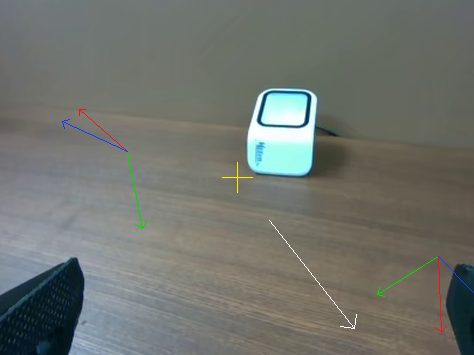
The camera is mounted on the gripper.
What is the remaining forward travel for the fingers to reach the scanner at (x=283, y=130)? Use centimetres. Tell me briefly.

It's 40.5 centimeters.

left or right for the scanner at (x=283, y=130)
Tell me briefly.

Confirmed: right.

